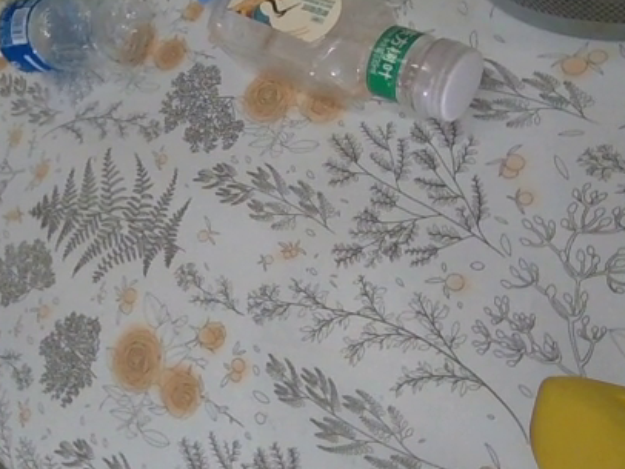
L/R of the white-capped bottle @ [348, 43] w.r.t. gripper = right
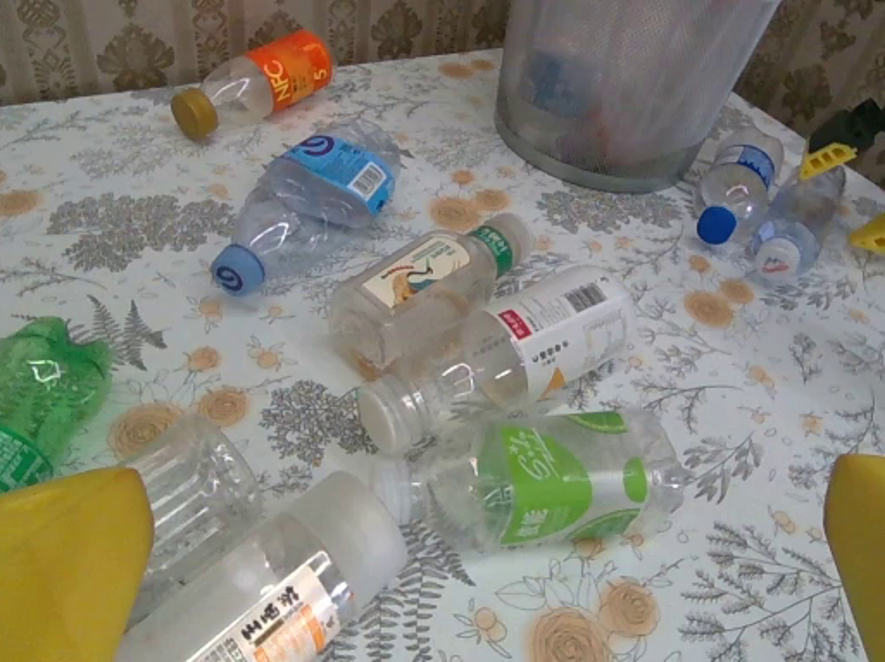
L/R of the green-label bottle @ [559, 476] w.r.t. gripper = right
